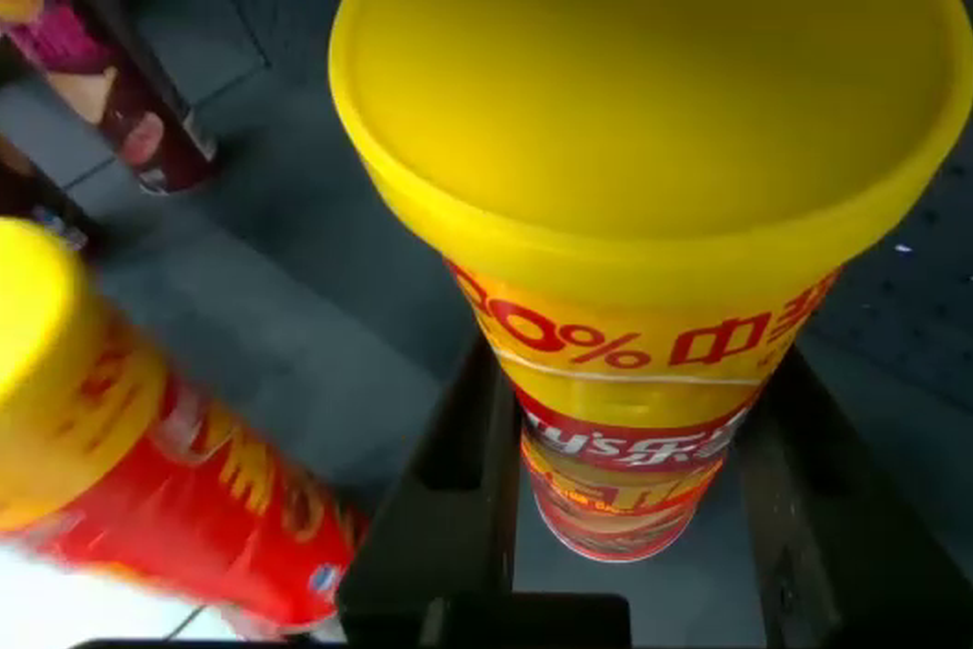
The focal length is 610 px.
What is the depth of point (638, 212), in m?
0.052
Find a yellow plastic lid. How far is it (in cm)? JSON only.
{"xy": [638, 150], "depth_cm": 5.4}
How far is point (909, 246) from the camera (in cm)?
28.4
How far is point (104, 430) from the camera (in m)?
0.142
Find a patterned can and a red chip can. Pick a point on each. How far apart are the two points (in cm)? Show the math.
Patterned can: at (142, 491), depth ≈ 15.8 cm
Red chip can: at (72, 35), depth ≈ 35.9 cm
Gap across the image ≈ 27.8 cm
Depth gap = 35.9 - 15.8 = 20.1 cm
Straight-line distance = sqrt(gap across the image^2 + depth gap^2) = sqrt(27.8^2 + 20.1^2) = 34.3 cm
